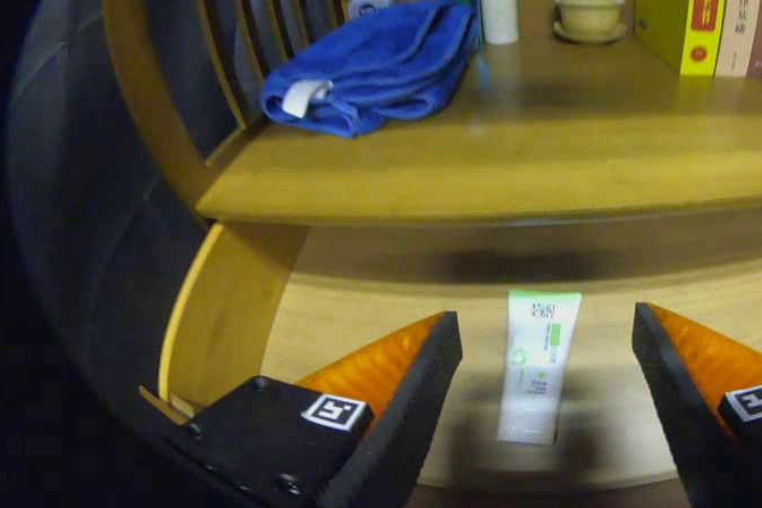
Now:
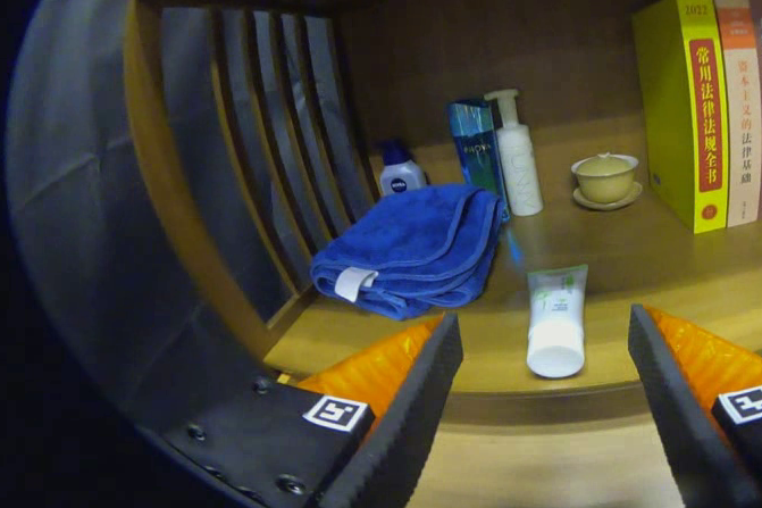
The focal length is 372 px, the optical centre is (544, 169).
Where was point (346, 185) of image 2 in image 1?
[311, 17]
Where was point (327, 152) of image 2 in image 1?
out of view
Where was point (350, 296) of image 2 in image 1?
[298, 111]
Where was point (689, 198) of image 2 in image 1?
[678, 37]
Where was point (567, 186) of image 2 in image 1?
[547, 20]
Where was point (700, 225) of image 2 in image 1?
[687, 66]
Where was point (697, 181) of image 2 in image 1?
[689, 19]
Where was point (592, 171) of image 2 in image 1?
[577, 1]
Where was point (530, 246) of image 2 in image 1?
[502, 70]
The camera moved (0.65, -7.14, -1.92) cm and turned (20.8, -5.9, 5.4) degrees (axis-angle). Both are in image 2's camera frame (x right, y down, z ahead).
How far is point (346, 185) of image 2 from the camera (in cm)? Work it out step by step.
Same point in image 1: (311, 17)
Lens distortion: too large to triangulate
Depth by eye ~ 45.7 cm
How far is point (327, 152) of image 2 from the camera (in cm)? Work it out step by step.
Same point in image 1: out of view, so can't triangulate
Depth by eye ~ 41.3 cm
